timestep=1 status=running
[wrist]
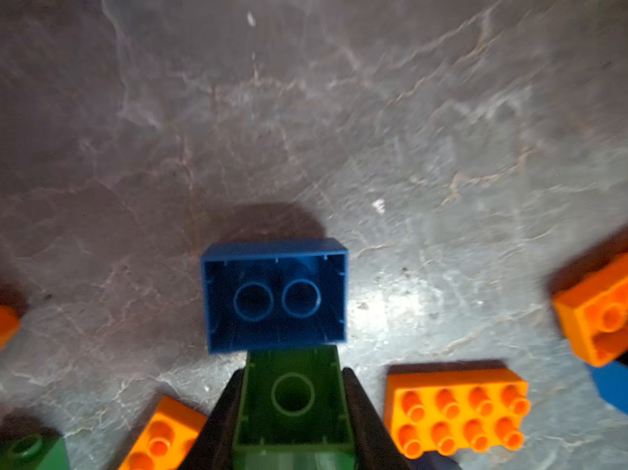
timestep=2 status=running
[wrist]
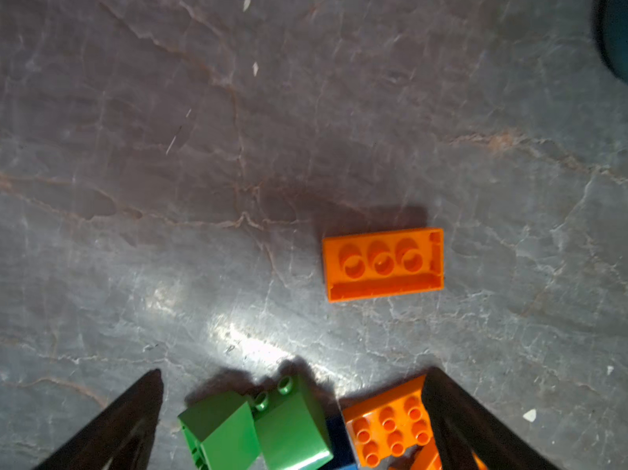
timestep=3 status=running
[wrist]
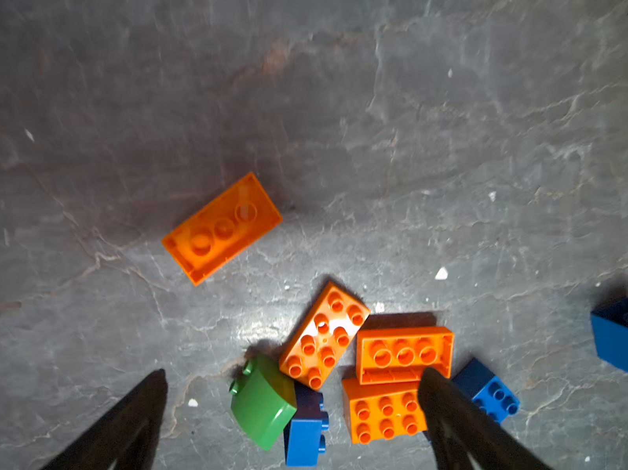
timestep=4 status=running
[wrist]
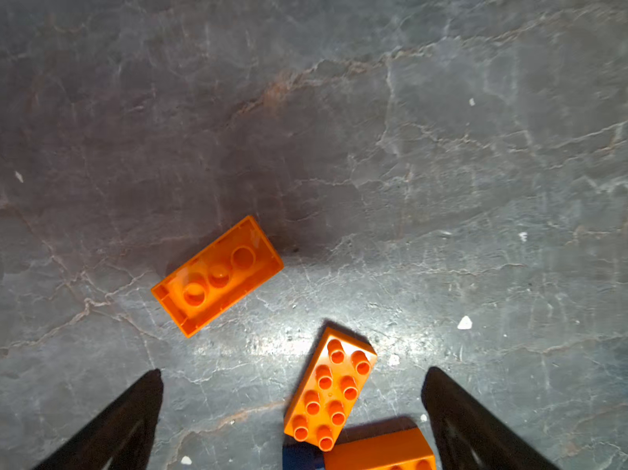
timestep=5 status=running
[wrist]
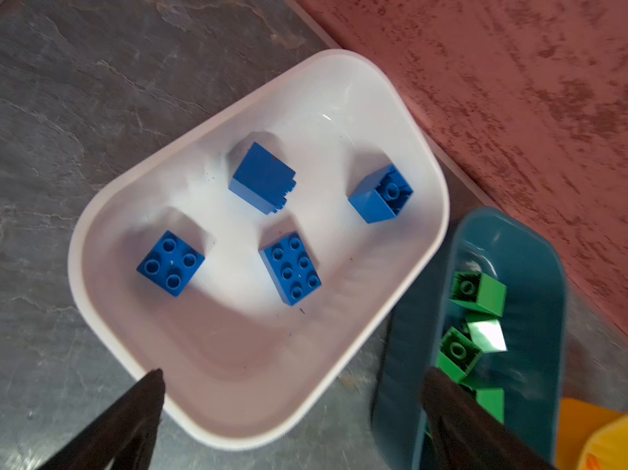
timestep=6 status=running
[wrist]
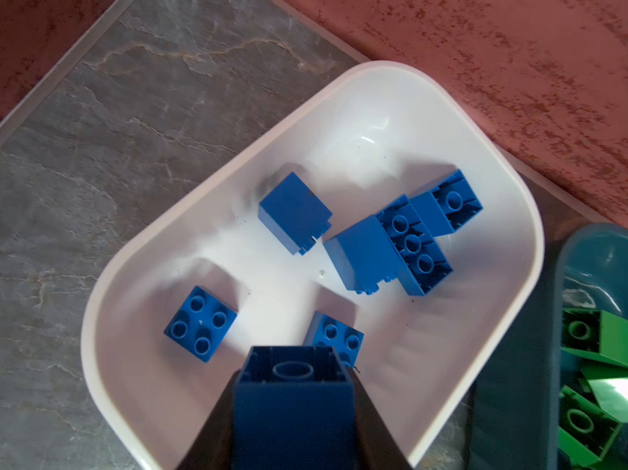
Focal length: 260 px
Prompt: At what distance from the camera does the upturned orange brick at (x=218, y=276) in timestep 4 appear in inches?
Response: 5

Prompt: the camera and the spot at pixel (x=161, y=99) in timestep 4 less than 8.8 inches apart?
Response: yes

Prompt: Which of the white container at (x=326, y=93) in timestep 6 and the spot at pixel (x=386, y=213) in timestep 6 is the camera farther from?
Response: spot at pixel (x=386, y=213) in timestep 6

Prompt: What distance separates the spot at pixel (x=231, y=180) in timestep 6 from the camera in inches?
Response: 5

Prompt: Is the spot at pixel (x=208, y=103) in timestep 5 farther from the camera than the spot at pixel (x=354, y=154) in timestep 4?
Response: yes

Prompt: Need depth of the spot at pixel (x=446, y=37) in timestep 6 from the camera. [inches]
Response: 9

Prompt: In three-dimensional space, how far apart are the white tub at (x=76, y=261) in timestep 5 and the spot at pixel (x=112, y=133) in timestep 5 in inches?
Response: 4

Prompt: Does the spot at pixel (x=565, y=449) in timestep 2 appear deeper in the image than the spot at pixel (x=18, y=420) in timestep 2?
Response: yes

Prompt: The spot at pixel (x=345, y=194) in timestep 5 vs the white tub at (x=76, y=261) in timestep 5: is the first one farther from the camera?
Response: yes

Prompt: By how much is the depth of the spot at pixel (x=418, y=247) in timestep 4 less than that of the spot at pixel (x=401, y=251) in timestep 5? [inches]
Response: 3

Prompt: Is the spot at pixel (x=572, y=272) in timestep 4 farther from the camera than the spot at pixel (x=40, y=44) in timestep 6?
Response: no

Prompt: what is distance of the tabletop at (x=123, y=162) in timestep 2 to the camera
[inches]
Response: 5

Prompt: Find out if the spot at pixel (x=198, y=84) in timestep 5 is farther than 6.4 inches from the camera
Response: yes

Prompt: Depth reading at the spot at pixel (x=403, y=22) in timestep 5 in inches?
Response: 10

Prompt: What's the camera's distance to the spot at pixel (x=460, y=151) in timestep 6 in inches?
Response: 7

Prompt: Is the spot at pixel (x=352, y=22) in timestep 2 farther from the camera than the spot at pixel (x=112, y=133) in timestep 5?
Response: no

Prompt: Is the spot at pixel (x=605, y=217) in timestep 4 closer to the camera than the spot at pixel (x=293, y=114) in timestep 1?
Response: no

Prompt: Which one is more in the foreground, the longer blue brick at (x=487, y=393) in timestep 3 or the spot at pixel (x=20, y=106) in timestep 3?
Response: spot at pixel (x=20, y=106) in timestep 3

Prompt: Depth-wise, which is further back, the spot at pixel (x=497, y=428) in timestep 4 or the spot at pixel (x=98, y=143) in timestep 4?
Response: spot at pixel (x=98, y=143) in timestep 4

